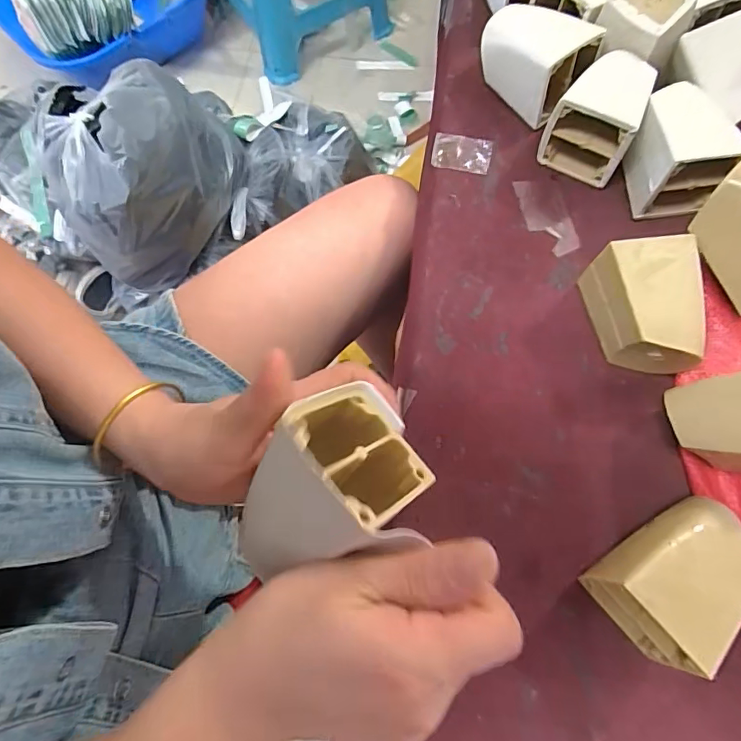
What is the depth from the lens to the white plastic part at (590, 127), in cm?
36.7
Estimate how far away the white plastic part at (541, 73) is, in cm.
38.9
